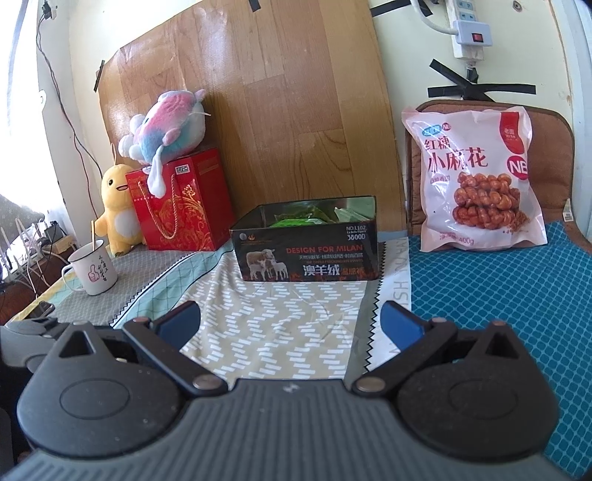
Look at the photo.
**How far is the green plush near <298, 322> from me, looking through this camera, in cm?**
Can't see any green plush

**Compute the depth of the red gift box in camera coordinates. Answer in cm.**
Around 49.1 cm

**Give a pixel on a white mug, and its distance along the optical axis in cm.**
<92, 269>, 41.0 cm

**What distance separates pixel <226, 22> from the camera, in cm?**
Around 40.6 cm

**How much distance lies between pixel <445, 266> and the pastel plush near <166, 125>, point to point, in cm?**
Around 48.1 cm

